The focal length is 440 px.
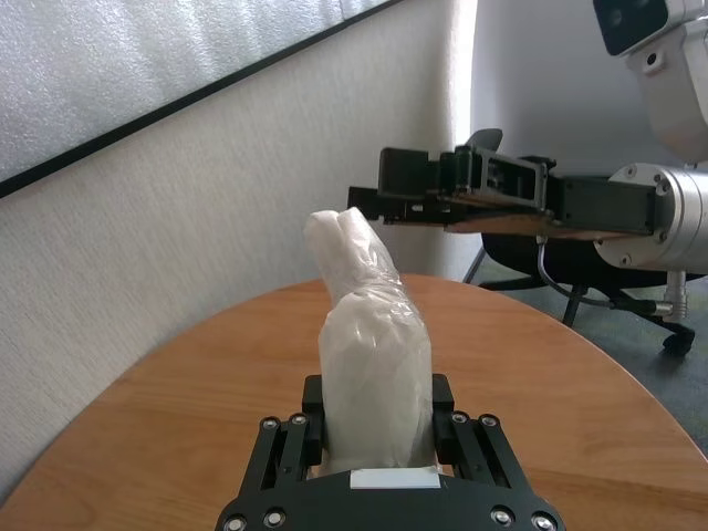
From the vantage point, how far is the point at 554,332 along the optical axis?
427 millimetres

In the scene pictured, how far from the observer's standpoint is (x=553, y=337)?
42.2 cm

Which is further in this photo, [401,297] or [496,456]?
[401,297]

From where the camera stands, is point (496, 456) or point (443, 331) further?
point (443, 331)

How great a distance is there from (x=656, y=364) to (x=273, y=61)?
1335mm

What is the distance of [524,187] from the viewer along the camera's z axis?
0.176 m

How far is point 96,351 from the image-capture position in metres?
0.483

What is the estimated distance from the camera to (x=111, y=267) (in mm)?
481

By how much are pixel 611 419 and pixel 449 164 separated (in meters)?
0.299

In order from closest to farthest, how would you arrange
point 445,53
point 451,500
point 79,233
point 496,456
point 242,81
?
point 451,500, point 496,456, point 79,233, point 242,81, point 445,53

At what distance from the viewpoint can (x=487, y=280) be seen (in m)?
1.673

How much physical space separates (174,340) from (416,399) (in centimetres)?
46.9

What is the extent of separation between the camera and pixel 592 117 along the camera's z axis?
1.117 metres

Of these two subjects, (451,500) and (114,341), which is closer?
(451,500)

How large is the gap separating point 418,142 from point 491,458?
1.052 metres

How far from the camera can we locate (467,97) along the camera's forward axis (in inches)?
53.20

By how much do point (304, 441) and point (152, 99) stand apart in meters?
0.455

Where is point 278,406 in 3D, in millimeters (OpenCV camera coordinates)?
(-70, 135, 428)

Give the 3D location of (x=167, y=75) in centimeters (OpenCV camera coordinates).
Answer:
(-20.1, -21.6, 47.8)

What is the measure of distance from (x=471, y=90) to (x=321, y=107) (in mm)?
665

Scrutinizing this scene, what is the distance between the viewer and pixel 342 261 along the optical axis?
0.551 ft

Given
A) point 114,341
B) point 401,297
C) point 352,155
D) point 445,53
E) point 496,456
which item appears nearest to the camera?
point 496,456

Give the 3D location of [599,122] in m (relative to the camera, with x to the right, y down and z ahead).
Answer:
(0.647, -0.383, 1.114)
